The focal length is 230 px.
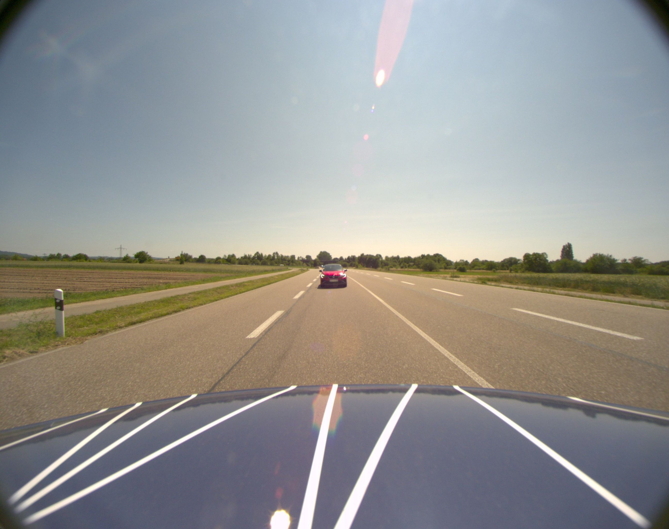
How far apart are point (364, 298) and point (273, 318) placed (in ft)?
16.6

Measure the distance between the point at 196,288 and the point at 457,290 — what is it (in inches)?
712

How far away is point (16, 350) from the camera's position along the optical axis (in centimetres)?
505

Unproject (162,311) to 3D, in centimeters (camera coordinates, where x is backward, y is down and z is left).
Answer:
(-972, 185, 718)

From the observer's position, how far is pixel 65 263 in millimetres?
58902

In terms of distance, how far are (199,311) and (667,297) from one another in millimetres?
24604

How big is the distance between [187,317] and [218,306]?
1960mm

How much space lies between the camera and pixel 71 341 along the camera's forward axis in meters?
5.44

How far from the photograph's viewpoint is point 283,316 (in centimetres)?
791

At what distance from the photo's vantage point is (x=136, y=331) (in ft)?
21.2

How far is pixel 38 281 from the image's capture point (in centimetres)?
2451

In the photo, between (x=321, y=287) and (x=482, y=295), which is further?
(x=321, y=287)

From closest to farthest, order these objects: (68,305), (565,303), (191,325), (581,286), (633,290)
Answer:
(191,325)
(565,303)
(68,305)
(633,290)
(581,286)

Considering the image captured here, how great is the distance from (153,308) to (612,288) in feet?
91.6

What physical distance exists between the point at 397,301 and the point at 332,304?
274cm

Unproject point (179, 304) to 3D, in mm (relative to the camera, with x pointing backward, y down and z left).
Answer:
(-11198, 1757, 7440)

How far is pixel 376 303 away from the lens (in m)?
9.68

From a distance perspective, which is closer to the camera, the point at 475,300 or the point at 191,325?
the point at 191,325

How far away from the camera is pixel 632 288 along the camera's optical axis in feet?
50.0

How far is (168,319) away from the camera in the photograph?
798 cm

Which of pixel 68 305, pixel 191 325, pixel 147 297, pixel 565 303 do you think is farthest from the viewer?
pixel 147 297

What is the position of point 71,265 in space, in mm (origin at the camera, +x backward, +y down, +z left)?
(-55188, -275, 62137)

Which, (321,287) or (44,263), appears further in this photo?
(44,263)
